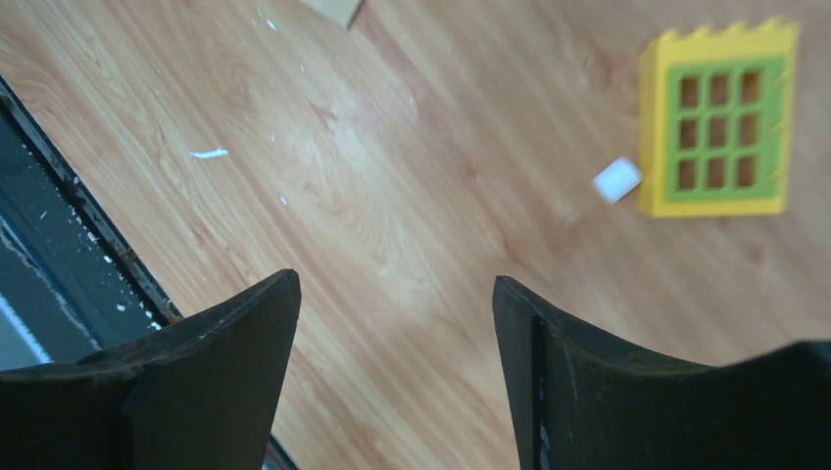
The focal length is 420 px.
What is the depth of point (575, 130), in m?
0.268
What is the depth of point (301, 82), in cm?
29.9
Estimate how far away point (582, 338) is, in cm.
8.6
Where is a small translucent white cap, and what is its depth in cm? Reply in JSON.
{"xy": [615, 181], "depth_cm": 25.3}
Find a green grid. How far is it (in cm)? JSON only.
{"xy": [768, 108], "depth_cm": 21.7}
